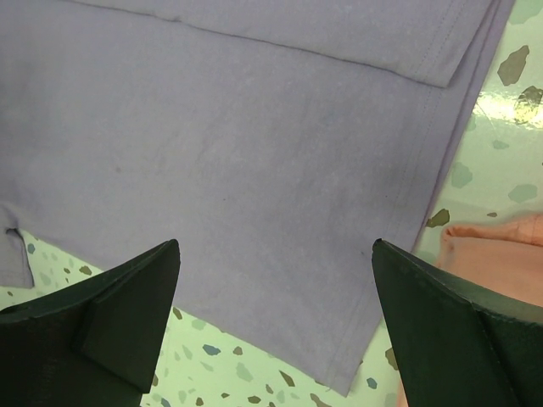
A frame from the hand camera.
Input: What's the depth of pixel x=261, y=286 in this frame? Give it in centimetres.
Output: I'd say 27.9 centimetres.
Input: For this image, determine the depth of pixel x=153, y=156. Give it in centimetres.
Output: The camera is 29.0 centimetres from pixel x=153, y=156.
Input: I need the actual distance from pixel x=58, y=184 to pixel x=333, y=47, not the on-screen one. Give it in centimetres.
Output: Looks like 30.7 centimetres.
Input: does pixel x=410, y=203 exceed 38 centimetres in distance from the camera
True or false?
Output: False
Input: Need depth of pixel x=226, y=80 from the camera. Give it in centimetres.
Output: Maybe 25.0 centimetres.
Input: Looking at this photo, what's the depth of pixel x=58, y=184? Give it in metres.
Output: Pixel x=58, y=184 sits about 0.346 metres away.
